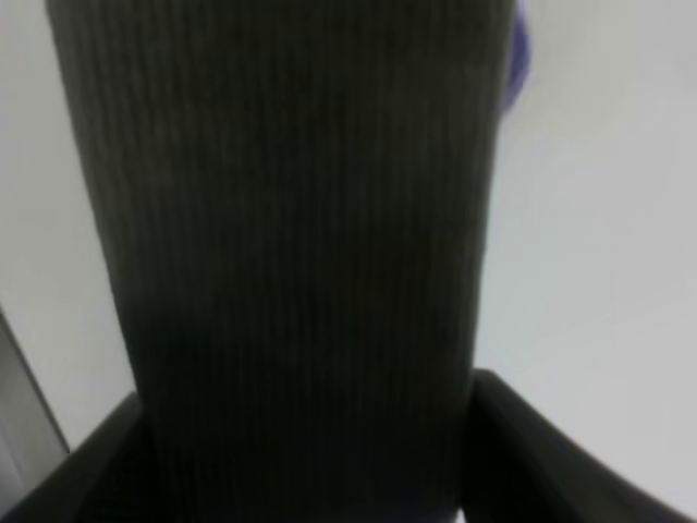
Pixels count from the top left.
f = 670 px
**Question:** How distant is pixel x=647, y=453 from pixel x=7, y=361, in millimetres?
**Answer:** 313 mm

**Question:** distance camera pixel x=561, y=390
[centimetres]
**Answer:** 32.4 cm

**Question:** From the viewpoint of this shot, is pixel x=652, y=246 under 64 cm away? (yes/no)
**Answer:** Yes

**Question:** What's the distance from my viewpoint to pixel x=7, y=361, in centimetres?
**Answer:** 33.1 cm

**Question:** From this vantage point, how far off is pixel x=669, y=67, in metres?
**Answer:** 0.332 m

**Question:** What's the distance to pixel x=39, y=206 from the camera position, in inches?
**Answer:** 13.3 in

